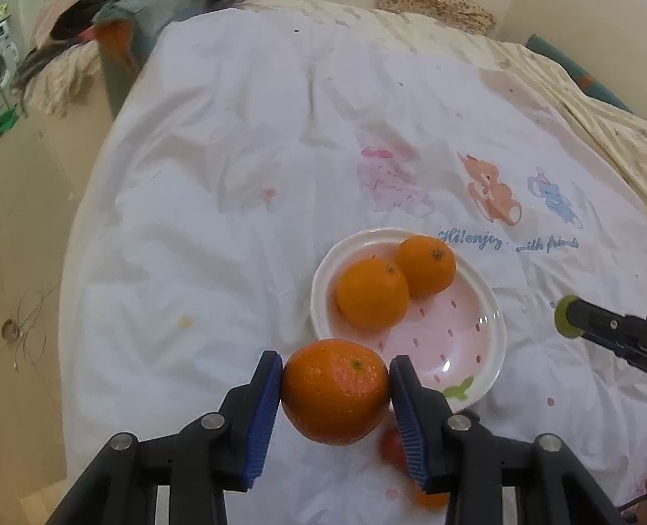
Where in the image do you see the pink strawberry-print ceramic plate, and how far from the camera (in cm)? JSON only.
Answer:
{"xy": [478, 332], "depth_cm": 29.1}

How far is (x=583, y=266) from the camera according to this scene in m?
0.361

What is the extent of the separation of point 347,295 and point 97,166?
32.8cm

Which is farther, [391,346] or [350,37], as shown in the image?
[350,37]

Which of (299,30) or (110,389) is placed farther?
(299,30)

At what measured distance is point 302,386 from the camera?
0.098 metres

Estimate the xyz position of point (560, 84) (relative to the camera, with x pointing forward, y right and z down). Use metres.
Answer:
(0.749, 0.826, -0.652)

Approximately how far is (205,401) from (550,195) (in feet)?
1.902

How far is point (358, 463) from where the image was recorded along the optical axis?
0.209m

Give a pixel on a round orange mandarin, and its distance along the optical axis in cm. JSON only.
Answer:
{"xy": [335, 391], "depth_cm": 9.5}

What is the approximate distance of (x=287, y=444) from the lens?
0.203 metres

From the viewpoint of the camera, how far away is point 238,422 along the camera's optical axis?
0.244ft

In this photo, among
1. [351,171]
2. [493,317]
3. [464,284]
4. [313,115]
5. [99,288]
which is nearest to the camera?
[99,288]

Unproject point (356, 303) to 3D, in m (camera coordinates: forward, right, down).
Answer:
(0.258, 0.027, 0.034)

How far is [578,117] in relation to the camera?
640mm

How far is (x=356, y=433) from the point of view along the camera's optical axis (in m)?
0.097

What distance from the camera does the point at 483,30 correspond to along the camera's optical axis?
1.167 meters

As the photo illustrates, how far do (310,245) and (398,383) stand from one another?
0.225 meters

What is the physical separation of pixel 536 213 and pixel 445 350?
28.8 centimetres
